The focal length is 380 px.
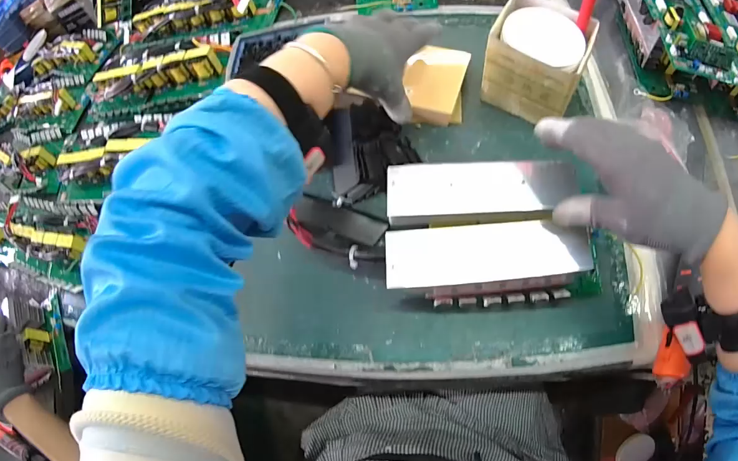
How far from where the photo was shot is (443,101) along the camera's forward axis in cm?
41.6

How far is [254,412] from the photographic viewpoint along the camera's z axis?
1029 millimetres

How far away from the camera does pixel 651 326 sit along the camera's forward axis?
1.041ft

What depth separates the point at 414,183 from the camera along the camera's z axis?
0.322m

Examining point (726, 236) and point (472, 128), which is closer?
point (726, 236)

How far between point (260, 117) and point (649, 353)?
1.399ft

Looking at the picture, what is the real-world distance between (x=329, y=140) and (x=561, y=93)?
0.888ft

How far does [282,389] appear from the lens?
112.5 centimetres

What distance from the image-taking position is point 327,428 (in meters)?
0.496

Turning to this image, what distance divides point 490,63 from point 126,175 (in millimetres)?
362

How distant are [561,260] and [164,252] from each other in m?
0.323

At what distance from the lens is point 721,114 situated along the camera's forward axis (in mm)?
375

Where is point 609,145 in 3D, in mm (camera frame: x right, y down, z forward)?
(163, -57, 220)

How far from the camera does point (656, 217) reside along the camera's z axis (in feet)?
0.655

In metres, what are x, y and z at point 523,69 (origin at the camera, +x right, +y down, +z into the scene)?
(0.160, -0.168, 0.352)

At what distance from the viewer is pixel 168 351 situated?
0.165 metres

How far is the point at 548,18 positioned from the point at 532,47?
0.058 metres

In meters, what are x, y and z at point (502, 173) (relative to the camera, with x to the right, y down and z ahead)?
(0.117, -0.050, 0.320)

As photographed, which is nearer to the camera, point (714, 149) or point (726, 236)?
point (726, 236)

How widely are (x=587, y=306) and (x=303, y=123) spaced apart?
1.072 ft
